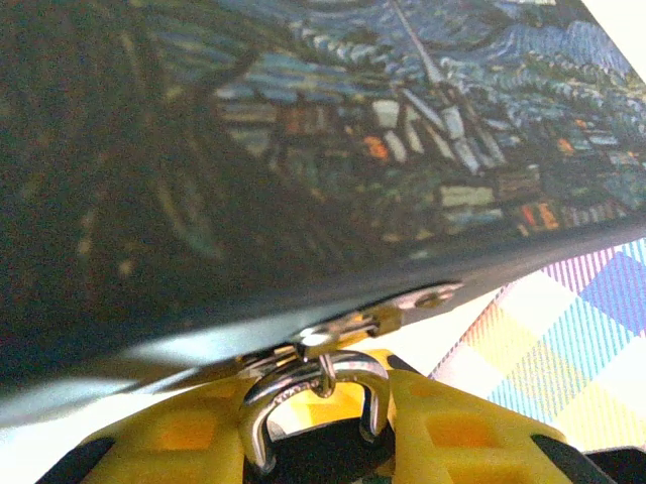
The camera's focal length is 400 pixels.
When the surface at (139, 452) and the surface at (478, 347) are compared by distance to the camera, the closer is the surface at (139, 452).
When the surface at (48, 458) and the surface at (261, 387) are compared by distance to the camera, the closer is the surface at (261, 387).
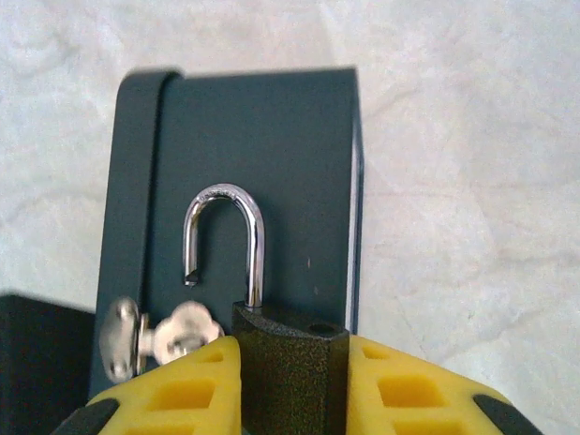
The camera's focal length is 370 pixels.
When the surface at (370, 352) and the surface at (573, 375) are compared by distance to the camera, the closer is the surface at (370, 352).
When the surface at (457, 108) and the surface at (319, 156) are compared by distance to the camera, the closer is the surface at (319, 156).
